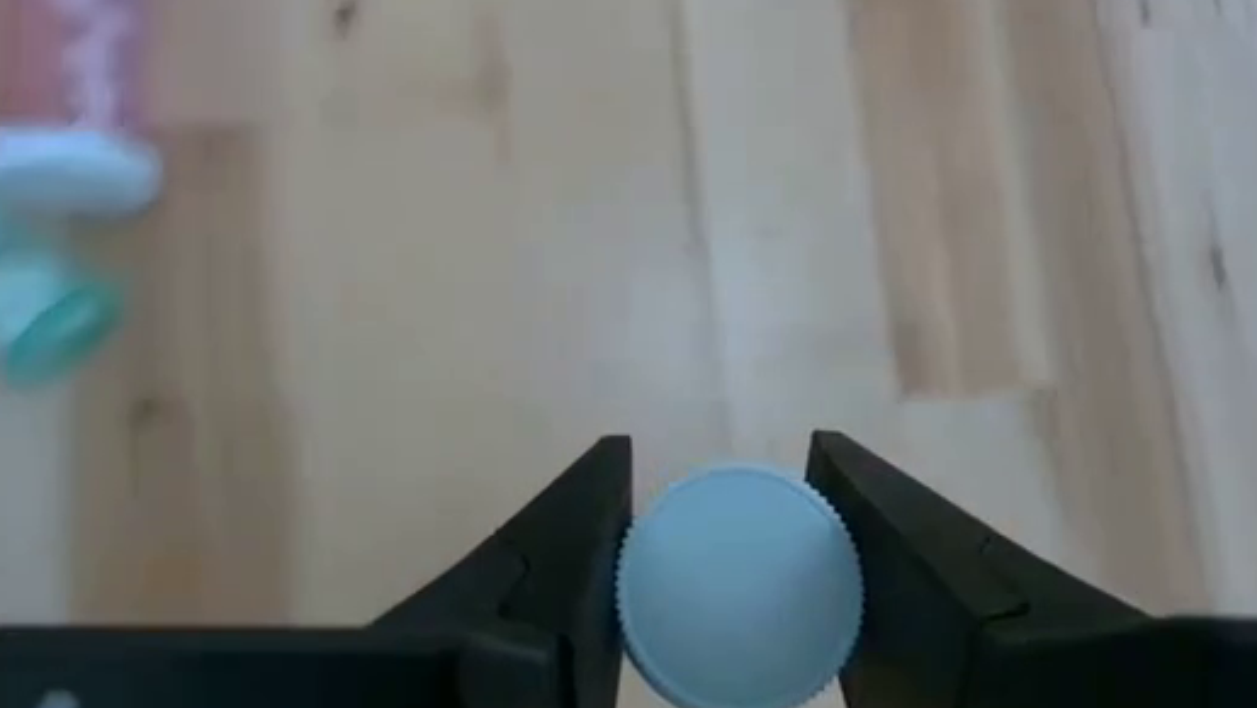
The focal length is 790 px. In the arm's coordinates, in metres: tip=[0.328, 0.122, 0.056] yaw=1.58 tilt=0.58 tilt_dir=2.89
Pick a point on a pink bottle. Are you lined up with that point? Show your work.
Pink bottle: at (66, 40)
Where the gripper would land: (717, 468)
Error right in the image ≈ -0.114 m
Error up in the image ≈ 0.081 m
Image right, in the arm's axes = (cos(yaw), sin(yaw)) = (cos(1.58), sin(1.58)) = (-0.009, 1.000)
Image up, in the arm's axes = (-sin(yaw), cos(yaw)) = (-1.000, -0.009)
Move = error right × image right + error up × image up = -0.114 × (-0.009, 1.000) + 0.081 × (-1.000, -0.009) = (-0.080, -0.115) m
New position = tip + move = (0.328, 0.122) + (-0.080, -0.115) = (0.248, 0.007) m
Length of the move = √((-0.080)² + (-0.115)²) = 0.140 m
Lined up (within 0.02 m)? 0.140 ≥ 0.02, so no
